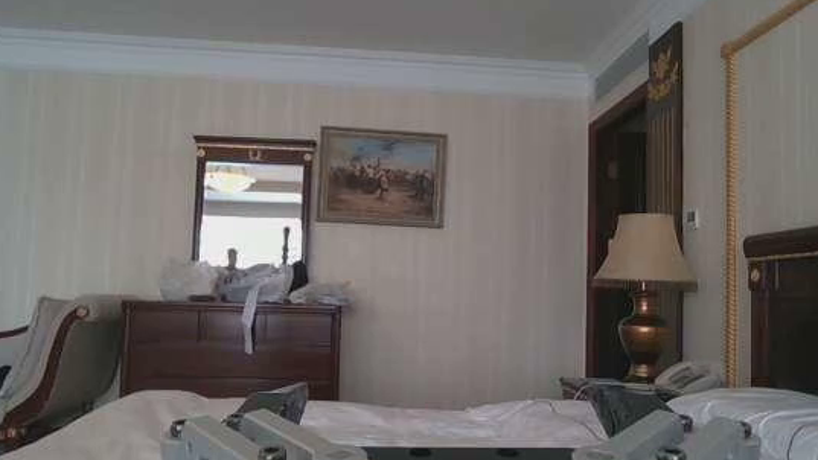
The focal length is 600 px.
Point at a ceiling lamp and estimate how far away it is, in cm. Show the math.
Location: (226, 178)
Opposite edges: (204, 179), (255, 179)
Size in pixels = 255 - 204 = 51 px
True size ≈ 30.7 cm
Depth = focal length · true size / size in pixels = 600 · 30.7 / 51 = 361.2 cm
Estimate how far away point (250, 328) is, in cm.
318.0
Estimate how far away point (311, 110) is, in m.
3.834
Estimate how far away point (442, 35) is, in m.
3.594
